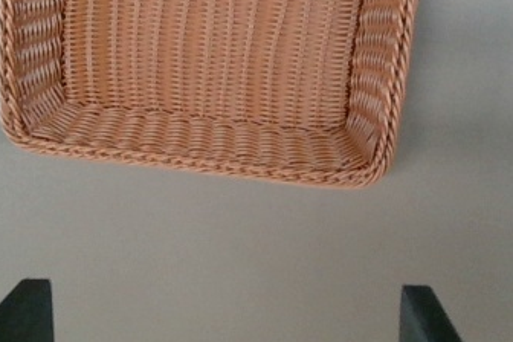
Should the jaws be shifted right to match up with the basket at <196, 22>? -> No.
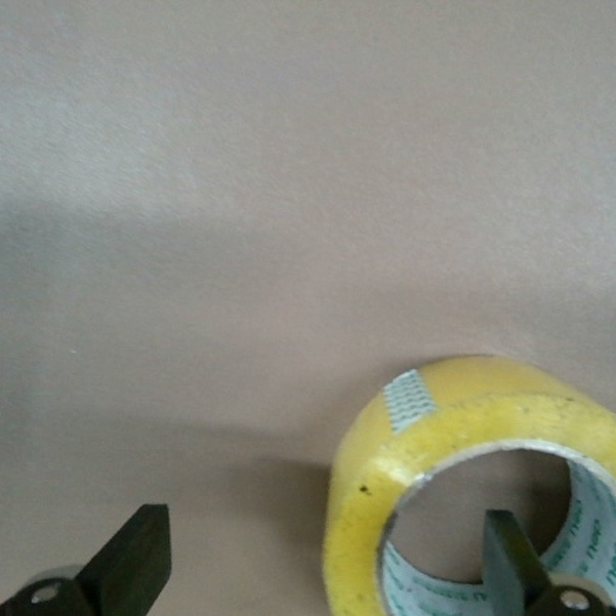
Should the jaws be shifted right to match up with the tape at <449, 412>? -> Yes.
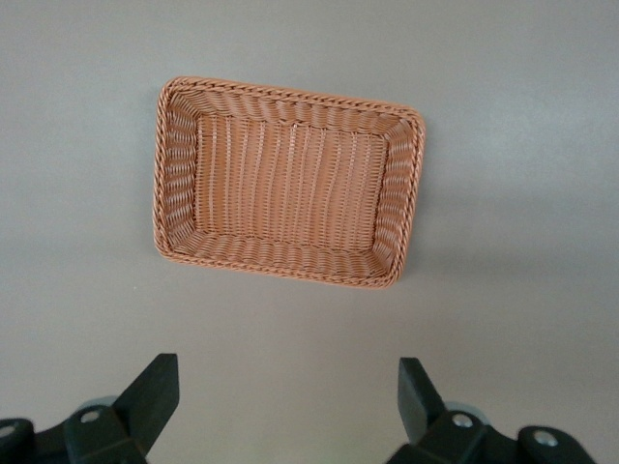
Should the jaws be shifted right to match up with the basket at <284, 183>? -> No.
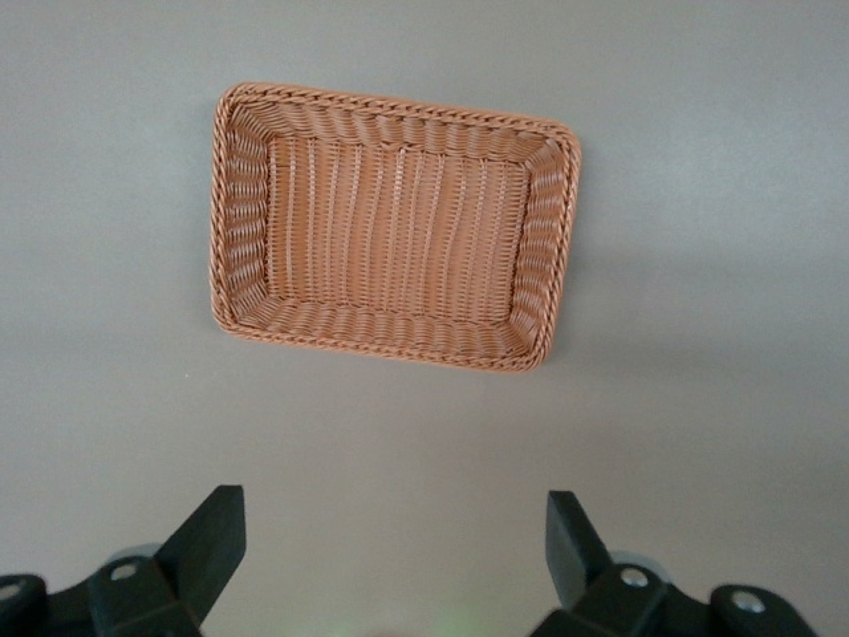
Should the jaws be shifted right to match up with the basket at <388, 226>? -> No.
